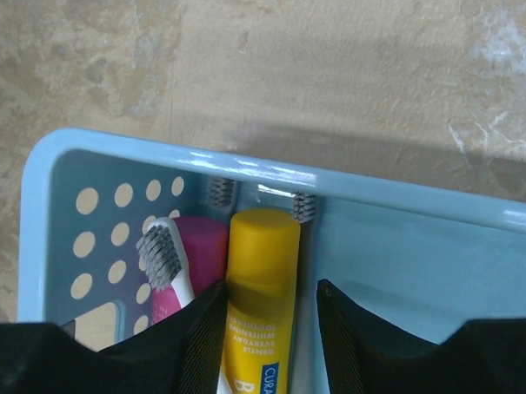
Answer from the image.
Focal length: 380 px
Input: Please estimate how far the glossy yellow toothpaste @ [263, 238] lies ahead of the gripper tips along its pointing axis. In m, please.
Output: 0.007
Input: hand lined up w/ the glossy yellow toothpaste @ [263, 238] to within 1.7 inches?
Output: yep
